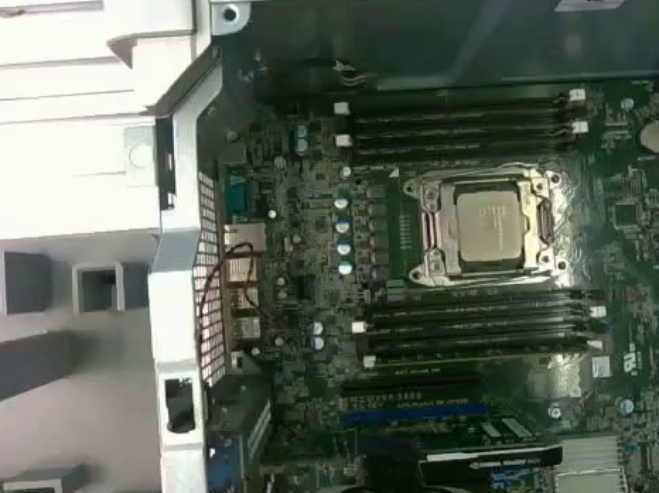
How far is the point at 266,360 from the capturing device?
356mm

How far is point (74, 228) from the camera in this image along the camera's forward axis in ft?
1.237

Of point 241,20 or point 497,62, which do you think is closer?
point 241,20

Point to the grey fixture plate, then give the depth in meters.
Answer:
(58, 458), 0.366 meters

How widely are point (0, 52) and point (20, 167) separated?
7.9 centimetres

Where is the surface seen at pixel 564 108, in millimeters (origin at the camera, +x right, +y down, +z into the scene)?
(152, -89, 354)

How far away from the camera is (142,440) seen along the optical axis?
366mm

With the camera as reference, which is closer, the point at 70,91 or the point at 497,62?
the point at 497,62

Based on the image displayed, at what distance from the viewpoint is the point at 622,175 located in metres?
0.355

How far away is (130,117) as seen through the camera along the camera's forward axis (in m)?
0.379

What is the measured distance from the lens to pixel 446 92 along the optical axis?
1.176 feet

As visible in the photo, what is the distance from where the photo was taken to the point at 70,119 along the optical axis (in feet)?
1.248

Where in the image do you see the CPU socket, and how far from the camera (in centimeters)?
[491,223], 34.9 centimeters

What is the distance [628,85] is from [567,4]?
14.7 centimetres

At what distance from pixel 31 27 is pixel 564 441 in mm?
442

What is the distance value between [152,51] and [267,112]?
0.496ft

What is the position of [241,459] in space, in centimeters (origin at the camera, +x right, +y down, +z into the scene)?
(-3.8, 9.3, 24.5)

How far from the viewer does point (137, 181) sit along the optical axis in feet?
0.737

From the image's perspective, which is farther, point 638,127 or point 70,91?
point 70,91
